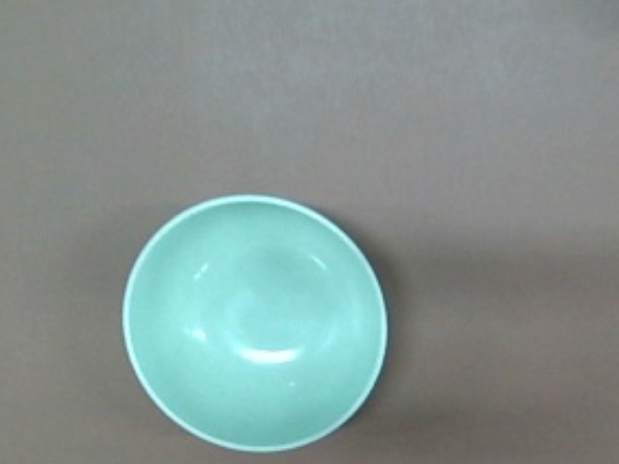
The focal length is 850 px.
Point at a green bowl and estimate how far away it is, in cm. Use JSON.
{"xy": [252, 300], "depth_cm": 47.7}
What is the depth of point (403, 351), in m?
0.494
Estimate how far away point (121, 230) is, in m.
0.477
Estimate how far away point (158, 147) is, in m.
0.464
